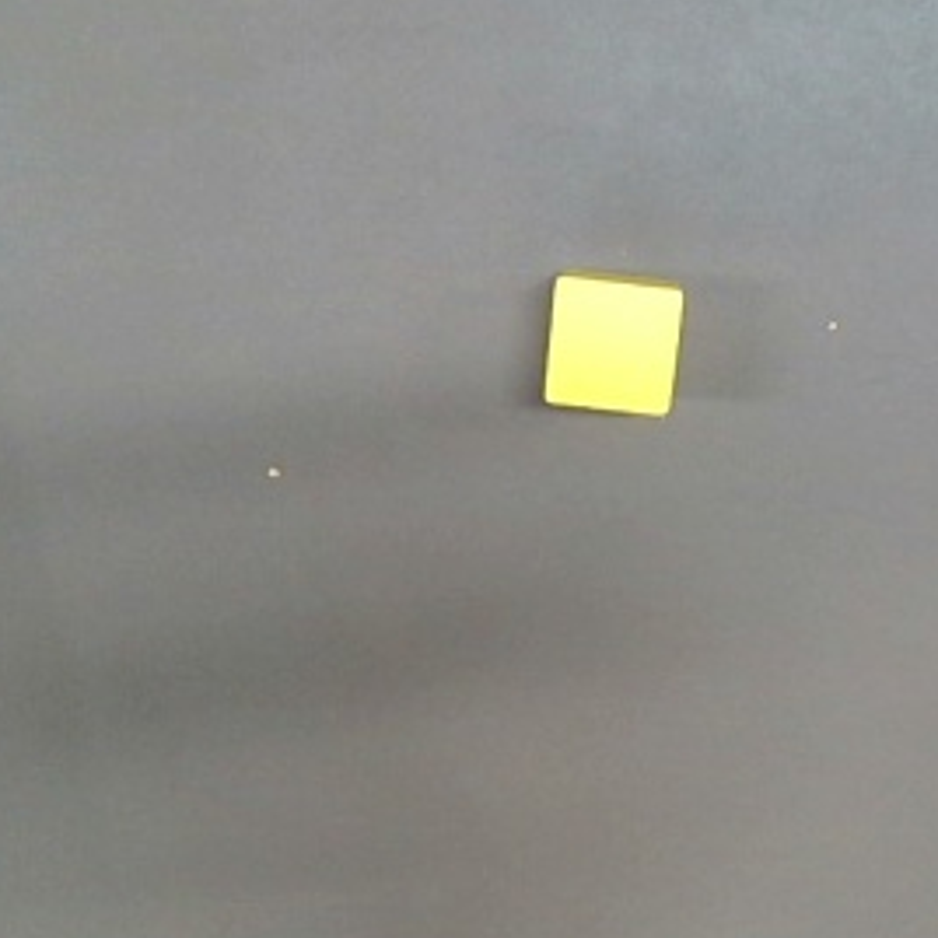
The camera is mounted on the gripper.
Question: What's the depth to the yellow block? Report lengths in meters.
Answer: approx. 0.520 metres

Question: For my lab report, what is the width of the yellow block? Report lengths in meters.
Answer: approx. 0.049 metres

